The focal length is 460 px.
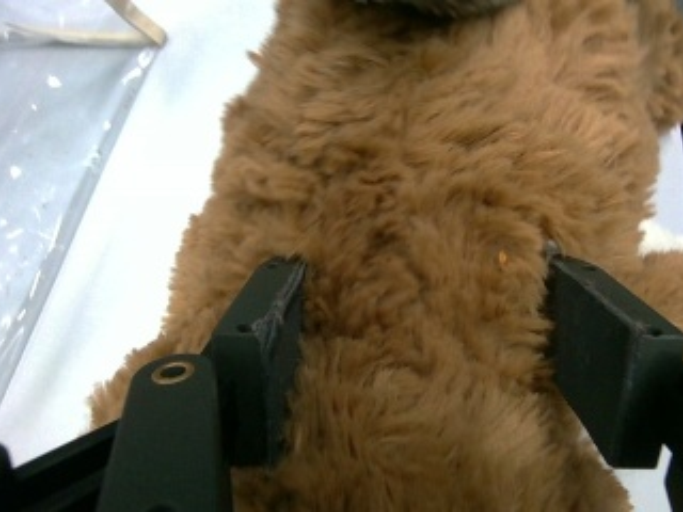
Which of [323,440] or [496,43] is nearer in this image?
[323,440]

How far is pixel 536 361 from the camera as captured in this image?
3.44 inches

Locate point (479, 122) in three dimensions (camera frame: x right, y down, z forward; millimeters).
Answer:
(30, -29, 99)

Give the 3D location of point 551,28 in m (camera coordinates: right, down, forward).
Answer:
(0.053, -0.058, 0.113)

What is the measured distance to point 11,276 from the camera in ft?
0.81

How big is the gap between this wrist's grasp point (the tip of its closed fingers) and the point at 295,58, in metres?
0.07

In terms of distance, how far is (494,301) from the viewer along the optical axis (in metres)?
0.09

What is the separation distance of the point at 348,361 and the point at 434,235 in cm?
3.0

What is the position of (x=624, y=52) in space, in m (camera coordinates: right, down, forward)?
(0.072, -0.052, 0.111)

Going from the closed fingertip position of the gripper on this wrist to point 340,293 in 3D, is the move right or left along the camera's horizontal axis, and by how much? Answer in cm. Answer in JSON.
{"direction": "left", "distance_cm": 2.0}

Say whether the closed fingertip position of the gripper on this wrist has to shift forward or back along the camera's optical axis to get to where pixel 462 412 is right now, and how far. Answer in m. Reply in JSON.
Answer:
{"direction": "back", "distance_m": 0.029}

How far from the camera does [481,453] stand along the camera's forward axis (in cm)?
8.1

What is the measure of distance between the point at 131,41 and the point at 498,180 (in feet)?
0.94

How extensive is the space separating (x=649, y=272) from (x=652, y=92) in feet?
0.18

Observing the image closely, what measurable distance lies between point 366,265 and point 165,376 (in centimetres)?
4.3

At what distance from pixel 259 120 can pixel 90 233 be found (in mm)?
170

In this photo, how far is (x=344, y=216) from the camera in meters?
0.10

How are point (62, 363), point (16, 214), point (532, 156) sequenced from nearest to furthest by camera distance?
point (532, 156) → point (62, 363) → point (16, 214)

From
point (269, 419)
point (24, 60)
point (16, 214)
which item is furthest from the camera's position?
point (24, 60)

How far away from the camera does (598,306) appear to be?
2.91 inches

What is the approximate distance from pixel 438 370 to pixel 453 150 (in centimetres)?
4.6

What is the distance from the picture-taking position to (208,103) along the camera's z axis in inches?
10.67

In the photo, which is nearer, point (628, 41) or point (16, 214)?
point (628, 41)

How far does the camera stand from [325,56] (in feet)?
0.39

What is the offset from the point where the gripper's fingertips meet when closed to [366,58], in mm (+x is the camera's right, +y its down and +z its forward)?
(-14, -56, 1)

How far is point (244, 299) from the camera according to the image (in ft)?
0.27

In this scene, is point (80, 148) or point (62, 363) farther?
point (80, 148)
